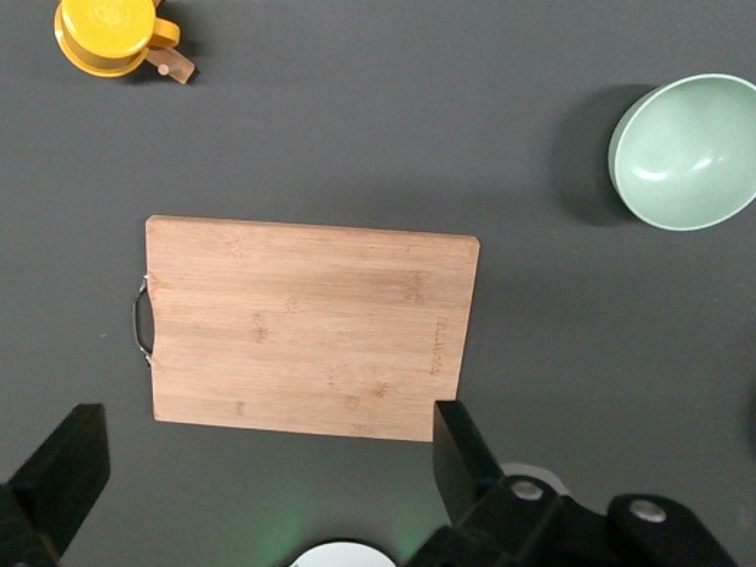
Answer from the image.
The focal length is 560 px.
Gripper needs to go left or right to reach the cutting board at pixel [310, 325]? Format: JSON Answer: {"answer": "right"}
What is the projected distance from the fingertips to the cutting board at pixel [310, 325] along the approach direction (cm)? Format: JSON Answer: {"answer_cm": 41.1}
